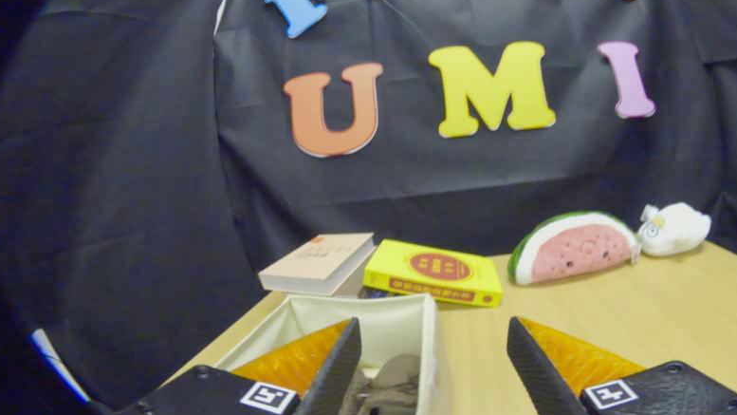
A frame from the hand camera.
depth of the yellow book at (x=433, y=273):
57.2 cm
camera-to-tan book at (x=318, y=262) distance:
62.6 cm
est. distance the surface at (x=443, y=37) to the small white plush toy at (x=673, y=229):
89.9 cm
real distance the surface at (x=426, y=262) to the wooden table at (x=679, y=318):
52.2 cm
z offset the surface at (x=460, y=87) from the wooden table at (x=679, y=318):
54.1 cm
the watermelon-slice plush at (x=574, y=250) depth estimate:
50.8 cm
